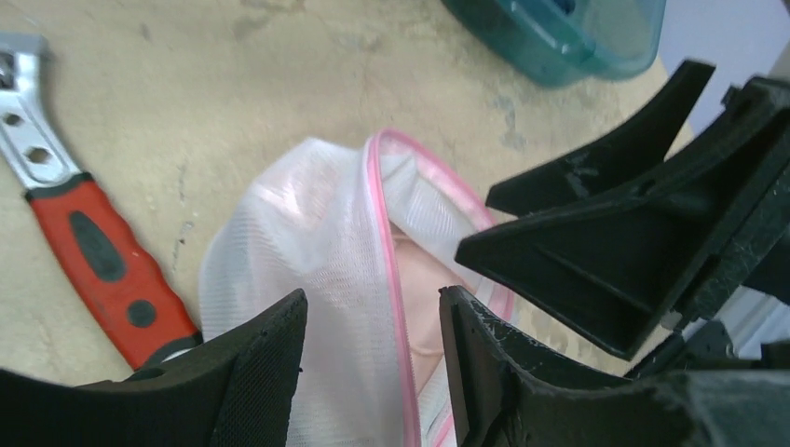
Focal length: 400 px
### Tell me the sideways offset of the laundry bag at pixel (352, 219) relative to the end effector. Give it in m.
Left by 0.012 m

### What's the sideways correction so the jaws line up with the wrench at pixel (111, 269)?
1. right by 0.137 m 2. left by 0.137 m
2.

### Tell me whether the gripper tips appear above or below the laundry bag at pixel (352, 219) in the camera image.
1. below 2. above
1.

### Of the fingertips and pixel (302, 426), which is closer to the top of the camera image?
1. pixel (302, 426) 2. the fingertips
2.

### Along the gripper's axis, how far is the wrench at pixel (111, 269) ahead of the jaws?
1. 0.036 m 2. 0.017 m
1.

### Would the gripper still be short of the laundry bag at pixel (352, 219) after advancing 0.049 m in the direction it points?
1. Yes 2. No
2.

